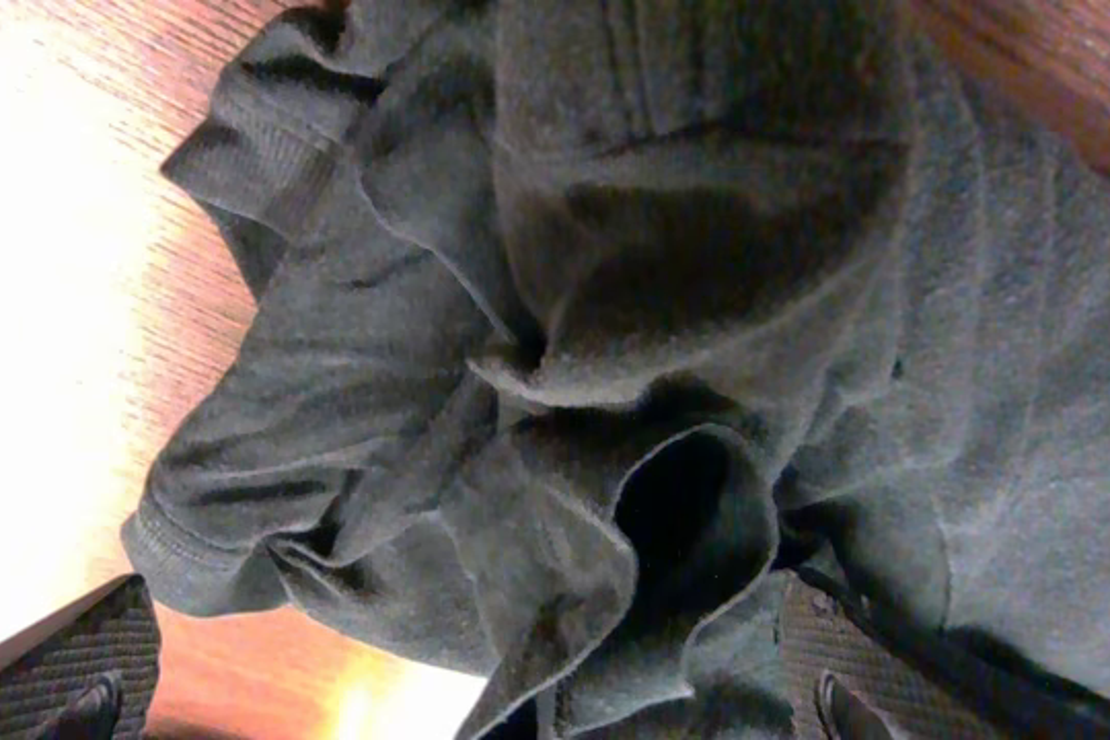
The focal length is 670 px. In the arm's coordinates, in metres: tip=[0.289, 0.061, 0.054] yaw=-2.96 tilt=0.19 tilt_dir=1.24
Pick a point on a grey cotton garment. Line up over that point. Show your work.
Grey cotton garment: at (738, 171)
Where the gripper would land: (492, 396)
Gap right in the image ≈ 0.033 m
Gap up in the image ≈ 0.053 m
Image right, in the arm's axes = (cos(yaw), sin(yaw)) = (cos(-2.96), sin(-2.96)) = (-0.984, -0.181)
Image up, in the arm's axes = (-sin(yaw), cos(yaw)) = (0.181, -0.984)
Move = gap right * image right + gap up * image up = 0.033 * (-0.984, -0.181) + 0.053 * (0.181, -0.984) = (-0.023, -0.058) m
New position = tip + move = (0.289, 0.061) + (-0.023, -0.058) = (0.266, 0.003) m
Length of the move = sqrt((-0.023)^2 + (-0.058)^2) = 0.062 m
Lined up to begin with (within 0.02 m)? 0.062 >= 0.02, so no
